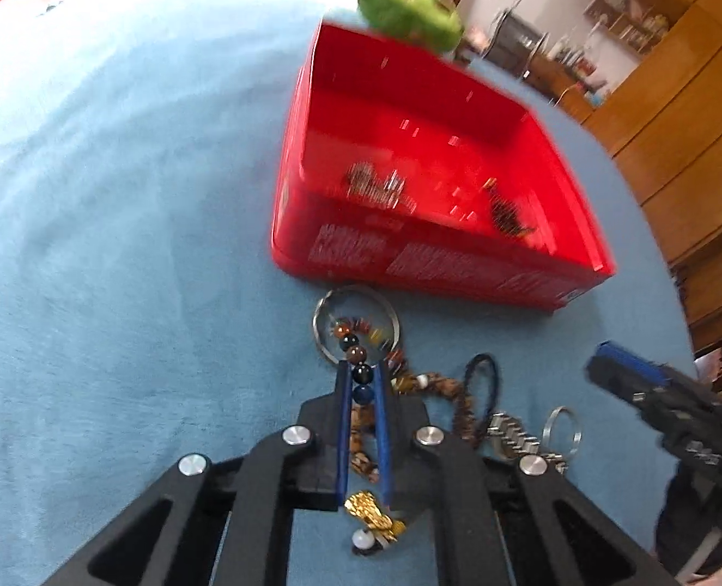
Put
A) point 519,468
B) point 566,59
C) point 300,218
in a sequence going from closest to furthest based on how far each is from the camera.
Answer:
point 519,468
point 300,218
point 566,59

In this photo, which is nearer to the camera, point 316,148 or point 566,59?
point 316,148

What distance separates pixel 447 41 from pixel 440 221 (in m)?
0.458

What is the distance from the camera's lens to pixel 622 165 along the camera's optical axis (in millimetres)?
1420

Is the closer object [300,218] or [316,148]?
[300,218]

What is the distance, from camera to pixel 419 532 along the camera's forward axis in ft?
0.479

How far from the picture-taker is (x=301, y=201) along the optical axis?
0.446 feet

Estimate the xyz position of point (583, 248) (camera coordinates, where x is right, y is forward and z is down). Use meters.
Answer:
(0.195, 0.245, -0.039)

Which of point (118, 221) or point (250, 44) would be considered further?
point (250, 44)

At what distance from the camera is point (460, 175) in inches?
11.59

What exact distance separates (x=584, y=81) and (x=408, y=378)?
3102 mm

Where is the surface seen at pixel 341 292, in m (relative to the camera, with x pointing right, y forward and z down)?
(-0.011, 0.190, 0.000)

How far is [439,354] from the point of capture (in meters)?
0.198

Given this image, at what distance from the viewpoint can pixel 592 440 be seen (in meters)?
0.221

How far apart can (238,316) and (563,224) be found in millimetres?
285

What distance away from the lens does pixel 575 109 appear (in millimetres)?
1683

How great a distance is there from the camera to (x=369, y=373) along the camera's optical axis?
0.121m

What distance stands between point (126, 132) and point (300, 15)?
0.349m

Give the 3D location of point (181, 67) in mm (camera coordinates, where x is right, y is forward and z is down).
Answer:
(-167, 226, -210)

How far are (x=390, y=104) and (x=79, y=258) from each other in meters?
0.307

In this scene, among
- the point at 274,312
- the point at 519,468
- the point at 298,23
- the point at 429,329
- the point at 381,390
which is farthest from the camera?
the point at 298,23

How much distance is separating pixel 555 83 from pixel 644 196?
1.127 metres

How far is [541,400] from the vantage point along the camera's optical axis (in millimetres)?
215
